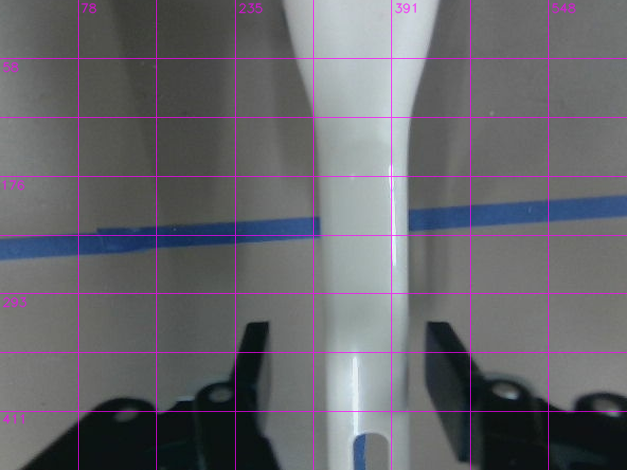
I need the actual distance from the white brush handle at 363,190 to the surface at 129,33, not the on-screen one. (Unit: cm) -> It's about 9.5 cm.
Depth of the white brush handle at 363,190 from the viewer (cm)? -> Approximately 13.8 cm.
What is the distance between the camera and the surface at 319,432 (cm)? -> I'd estimate 26.0 cm.
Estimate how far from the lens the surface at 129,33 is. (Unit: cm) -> It's about 16.3 cm away.
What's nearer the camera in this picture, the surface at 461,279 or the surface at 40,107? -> Going with the surface at 40,107.
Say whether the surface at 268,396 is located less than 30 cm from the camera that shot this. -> Yes
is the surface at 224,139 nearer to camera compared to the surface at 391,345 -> No
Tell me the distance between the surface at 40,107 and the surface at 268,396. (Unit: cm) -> About 12.7 cm.
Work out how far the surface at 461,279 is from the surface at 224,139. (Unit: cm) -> Just about 11.7 cm.
